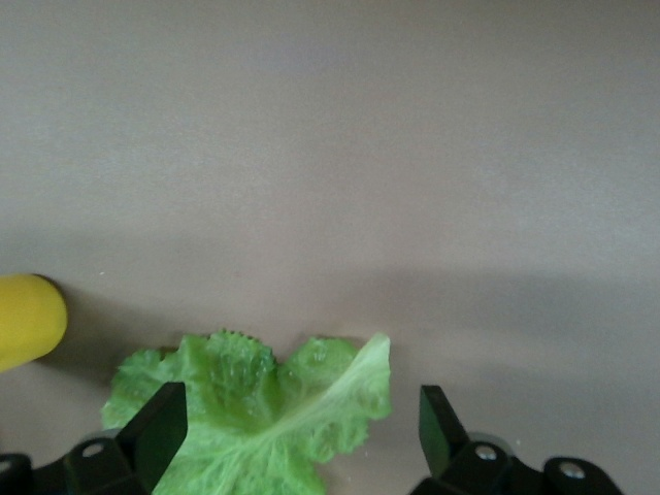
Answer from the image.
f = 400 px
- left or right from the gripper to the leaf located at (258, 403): Left.
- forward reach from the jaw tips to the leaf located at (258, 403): 0.04 meters.
